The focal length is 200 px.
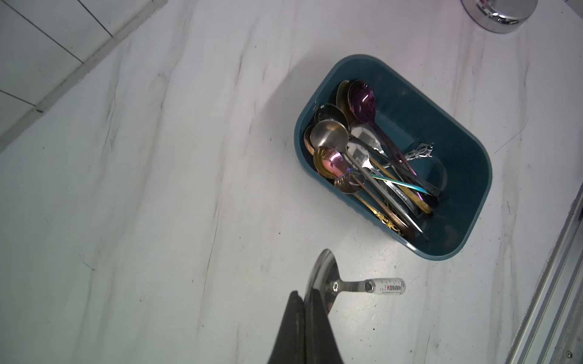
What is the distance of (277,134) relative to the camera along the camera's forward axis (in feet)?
0.947

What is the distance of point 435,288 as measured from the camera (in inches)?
12.01

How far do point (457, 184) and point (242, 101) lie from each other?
32.7cm

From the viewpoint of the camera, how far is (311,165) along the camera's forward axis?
10.91 inches

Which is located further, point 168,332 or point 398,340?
point 398,340

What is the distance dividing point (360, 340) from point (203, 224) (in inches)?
10.20

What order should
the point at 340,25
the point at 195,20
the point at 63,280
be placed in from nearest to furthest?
the point at 63,280 < the point at 195,20 < the point at 340,25

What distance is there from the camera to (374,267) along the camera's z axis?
0.293 m

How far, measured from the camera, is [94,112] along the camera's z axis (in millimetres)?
257

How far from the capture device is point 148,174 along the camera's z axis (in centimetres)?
26.0

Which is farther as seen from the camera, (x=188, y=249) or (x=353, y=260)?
(x=353, y=260)

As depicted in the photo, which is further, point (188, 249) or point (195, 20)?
point (195, 20)

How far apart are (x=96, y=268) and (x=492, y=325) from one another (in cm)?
55.2

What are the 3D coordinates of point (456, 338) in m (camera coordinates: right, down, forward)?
(0.230, 0.217, 0.303)

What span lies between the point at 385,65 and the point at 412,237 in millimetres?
219

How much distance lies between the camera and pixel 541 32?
38.2 centimetres

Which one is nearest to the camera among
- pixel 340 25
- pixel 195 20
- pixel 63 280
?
pixel 63 280

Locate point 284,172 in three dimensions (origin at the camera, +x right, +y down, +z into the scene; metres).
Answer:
(-0.023, -0.013, 0.285)

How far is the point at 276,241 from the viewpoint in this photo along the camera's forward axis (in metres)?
0.276

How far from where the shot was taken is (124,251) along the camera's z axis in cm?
24.8

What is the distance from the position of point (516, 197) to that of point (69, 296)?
2.108ft

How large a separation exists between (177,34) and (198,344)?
1.250 feet

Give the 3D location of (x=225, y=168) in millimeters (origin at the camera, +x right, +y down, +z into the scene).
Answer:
(-102, -18, 274)
